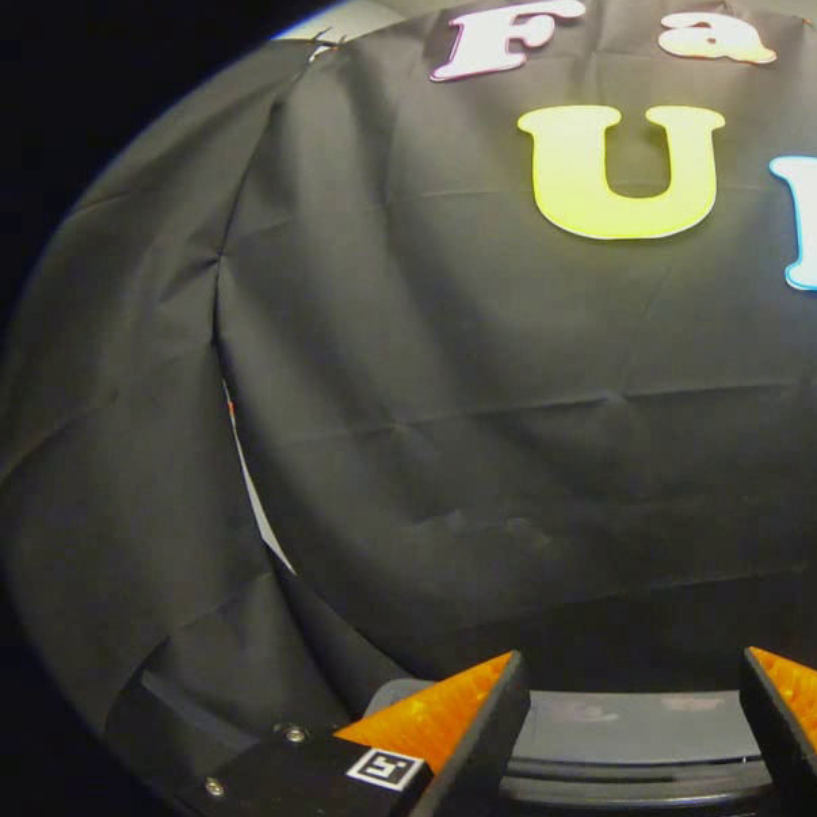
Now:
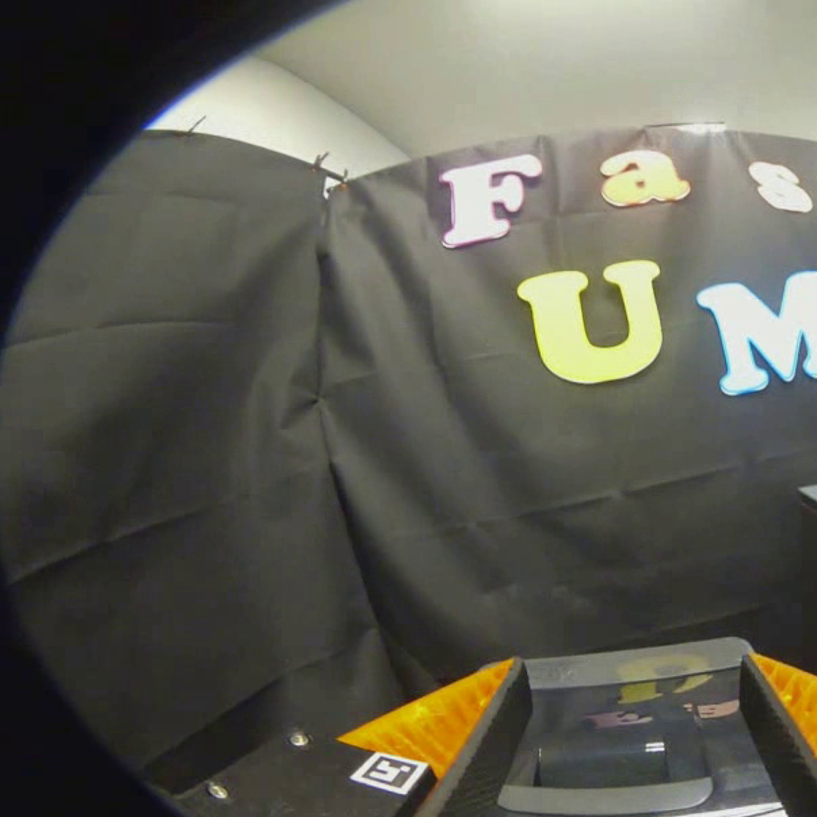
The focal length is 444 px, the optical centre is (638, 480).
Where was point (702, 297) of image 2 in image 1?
[777, 165]
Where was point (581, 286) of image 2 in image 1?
[611, 122]
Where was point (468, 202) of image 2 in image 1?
[477, 39]
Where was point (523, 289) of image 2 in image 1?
[527, 120]
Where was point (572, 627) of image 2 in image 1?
[527, 577]
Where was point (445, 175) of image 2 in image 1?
[457, 19]
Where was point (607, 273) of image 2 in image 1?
[651, 113]
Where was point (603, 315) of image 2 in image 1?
[636, 158]
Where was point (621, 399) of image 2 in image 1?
[642, 269]
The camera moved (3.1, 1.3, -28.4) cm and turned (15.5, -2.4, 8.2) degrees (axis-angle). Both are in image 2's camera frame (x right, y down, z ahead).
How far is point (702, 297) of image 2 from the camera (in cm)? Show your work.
Same point in image 1: (777, 165)
Lens distortion: too large to triangulate
Depth ≈ 93.4 cm
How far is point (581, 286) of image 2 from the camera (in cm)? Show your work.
Same point in image 1: (611, 122)
Lens distortion: too large to triangulate
Depth ≈ 89.4 cm
